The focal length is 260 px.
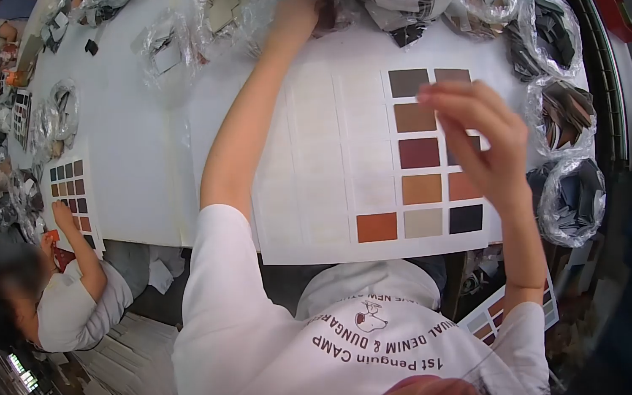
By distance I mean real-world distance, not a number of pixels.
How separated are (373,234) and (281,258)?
172 mm

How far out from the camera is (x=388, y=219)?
0.425 meters

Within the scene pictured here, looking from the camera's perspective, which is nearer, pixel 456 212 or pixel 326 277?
pixel 456 212

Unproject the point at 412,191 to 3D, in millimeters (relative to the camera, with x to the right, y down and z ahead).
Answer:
(161, -10, 413)

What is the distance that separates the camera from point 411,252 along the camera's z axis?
432mm

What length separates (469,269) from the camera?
78.6cm

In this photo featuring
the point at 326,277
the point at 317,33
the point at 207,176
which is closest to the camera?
the point at 207,176

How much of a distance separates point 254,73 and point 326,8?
7.28 inches

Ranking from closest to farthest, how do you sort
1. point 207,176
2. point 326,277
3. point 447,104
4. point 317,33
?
1. point 447,104
2. point 207,176
3. point 317,33
4. point 326,277

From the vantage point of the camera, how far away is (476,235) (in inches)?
15.83

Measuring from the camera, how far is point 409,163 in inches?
15.94

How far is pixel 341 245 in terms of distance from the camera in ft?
1.464

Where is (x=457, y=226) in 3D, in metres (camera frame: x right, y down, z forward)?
(0.247, 0.050, 0.402)

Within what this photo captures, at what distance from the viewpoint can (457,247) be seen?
41.5cm

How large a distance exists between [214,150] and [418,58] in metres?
0.358

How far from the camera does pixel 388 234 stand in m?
0.429

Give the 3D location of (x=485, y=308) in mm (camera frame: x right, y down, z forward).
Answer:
(541, 352, 639)

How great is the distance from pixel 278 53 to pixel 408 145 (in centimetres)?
24.8

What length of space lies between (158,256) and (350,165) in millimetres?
902

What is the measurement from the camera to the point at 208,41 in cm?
36.3

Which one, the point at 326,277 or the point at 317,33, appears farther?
the point at 326,277

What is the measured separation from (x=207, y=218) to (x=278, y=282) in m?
1.355
